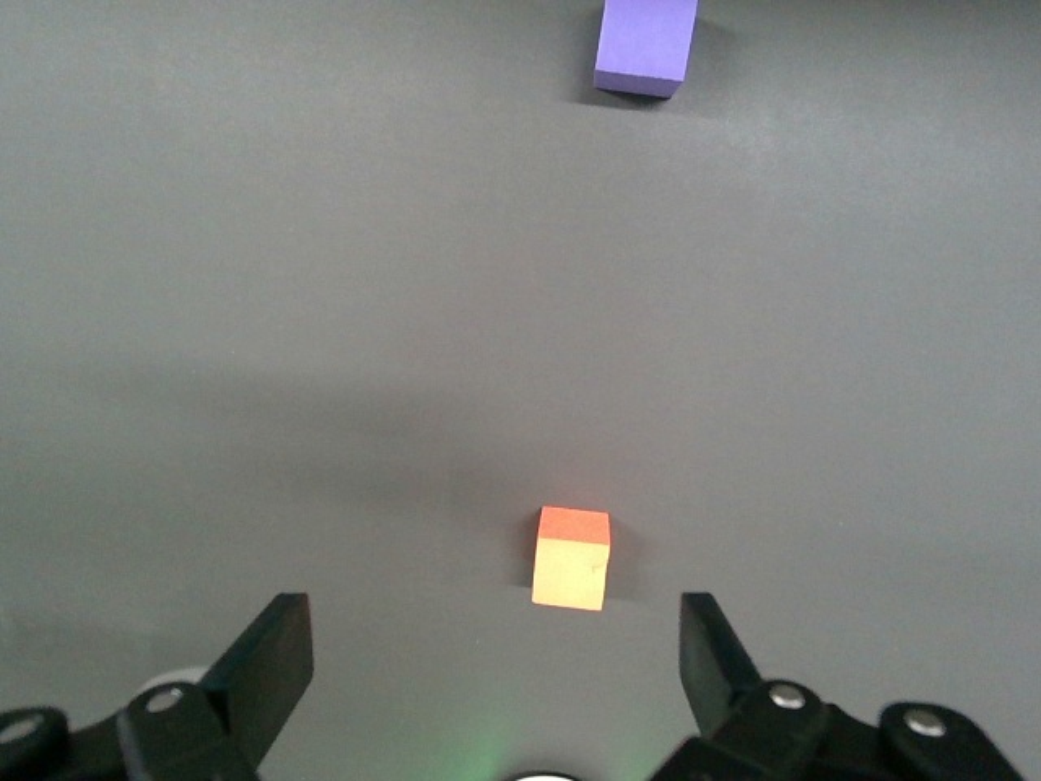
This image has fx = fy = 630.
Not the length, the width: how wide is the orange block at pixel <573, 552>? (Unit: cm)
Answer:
I'd estimate 5.9 centimetres.
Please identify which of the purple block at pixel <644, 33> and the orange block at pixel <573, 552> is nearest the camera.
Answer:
The purple block, I think.
